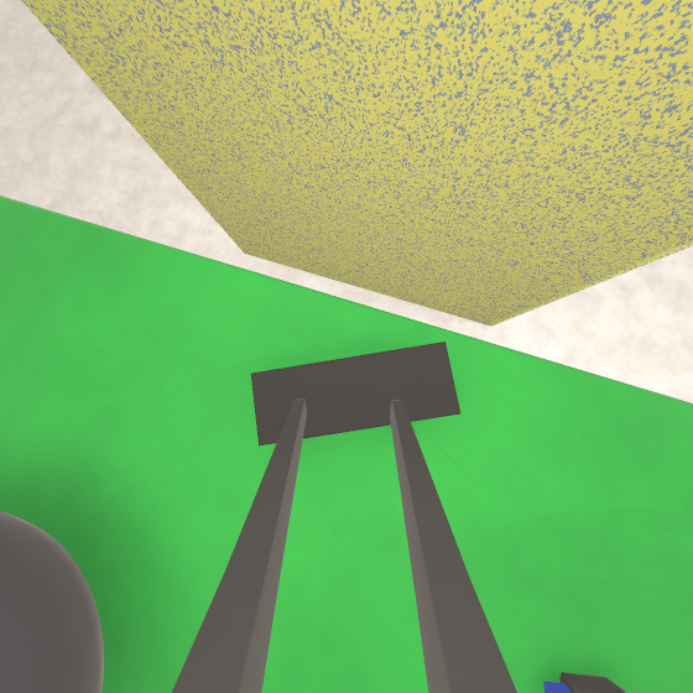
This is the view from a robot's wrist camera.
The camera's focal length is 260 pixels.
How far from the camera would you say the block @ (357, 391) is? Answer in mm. about 131 millimetres
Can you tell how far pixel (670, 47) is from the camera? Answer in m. about 0.170 metres
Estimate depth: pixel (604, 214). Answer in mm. about 301 millimetres
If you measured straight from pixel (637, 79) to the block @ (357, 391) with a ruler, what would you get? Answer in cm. about 30.8 centimetres
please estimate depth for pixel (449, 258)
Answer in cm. about 48.5 centimetres
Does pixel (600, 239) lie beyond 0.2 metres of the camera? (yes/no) yes
